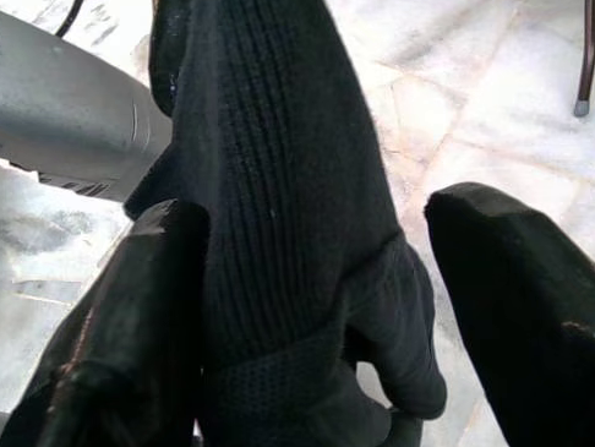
The surface at x=45, y=229 or the surface at x=164, y=272: which one is nearer the camera?
The surface at x=164, y=272
Which lies at a shorter distance from the camera: the surface at x=427, y=333 or the surface at x=53, y=354?
The surface at x=53, y=354
Which has the larger depth value, the surface at x=419, y=34 or the surface at x=523, y=159?
The surface at x=419, y=34
What's the distance from my viewpoint to the surface at x=299, y=309, in m?
0.072 m
How far apart are the surface at x=45, y=229 and the surface at x=53, y=354 in real space, point to point, in m?
1.055 m
